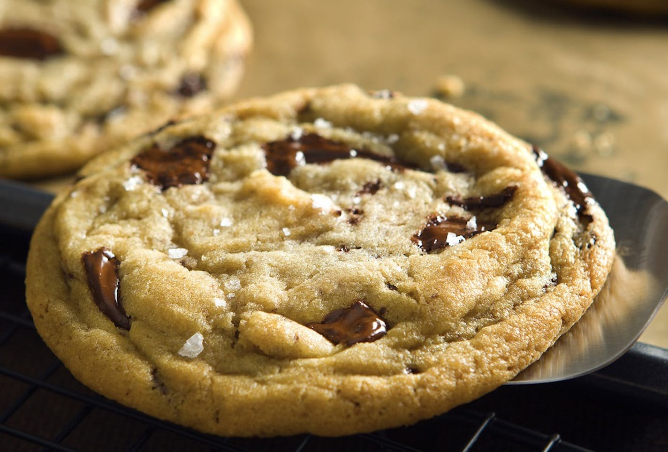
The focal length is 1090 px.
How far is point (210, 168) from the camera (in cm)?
19.8
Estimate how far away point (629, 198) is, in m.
0.199
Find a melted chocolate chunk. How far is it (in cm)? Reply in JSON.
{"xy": [316, 154], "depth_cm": 19.7}
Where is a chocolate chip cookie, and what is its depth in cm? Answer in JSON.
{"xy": [315, 265], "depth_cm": 17.4}
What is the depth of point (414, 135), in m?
0.197
